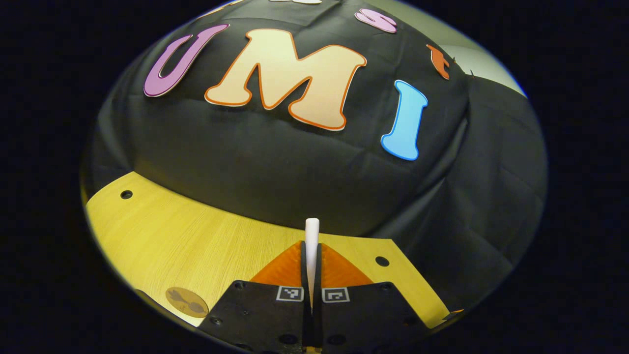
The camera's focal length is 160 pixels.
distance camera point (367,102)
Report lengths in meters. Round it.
Its depth is about 0.36 m.

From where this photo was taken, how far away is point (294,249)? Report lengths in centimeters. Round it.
It's roughly 12 cm from the lens.

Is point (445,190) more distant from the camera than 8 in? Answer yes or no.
yes

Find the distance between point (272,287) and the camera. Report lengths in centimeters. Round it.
6 cm from the camera.

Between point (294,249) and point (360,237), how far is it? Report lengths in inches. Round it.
About 19 in.

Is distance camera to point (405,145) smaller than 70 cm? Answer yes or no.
yes

